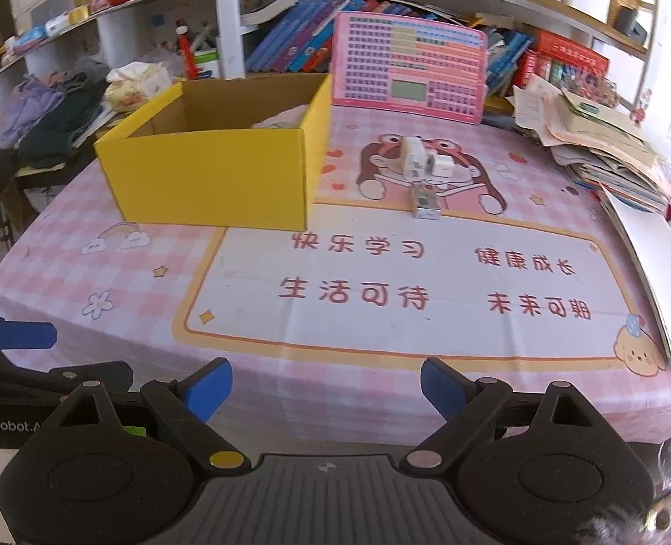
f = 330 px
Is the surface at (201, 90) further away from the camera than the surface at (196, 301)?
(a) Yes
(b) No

(a)

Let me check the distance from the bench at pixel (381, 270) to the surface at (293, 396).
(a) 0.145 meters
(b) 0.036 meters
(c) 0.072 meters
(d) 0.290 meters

(a)

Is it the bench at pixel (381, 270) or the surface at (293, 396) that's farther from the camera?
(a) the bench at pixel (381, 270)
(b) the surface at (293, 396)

(a)

